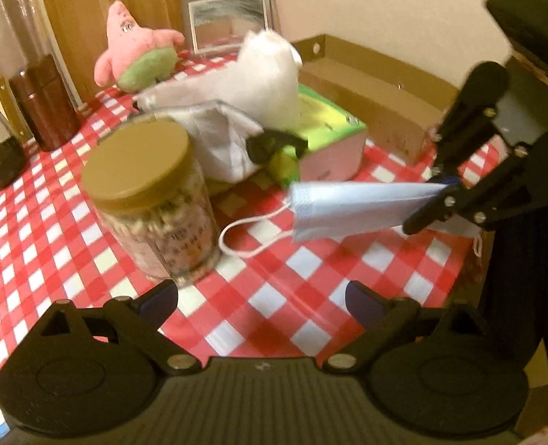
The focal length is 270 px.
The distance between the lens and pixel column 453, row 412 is 37 millimetres.
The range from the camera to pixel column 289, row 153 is 249 millimetres.
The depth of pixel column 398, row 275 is 255 millimetres.
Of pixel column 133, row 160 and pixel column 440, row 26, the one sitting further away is pixel column 440, row 26.
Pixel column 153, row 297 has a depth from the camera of 110 millimetres.
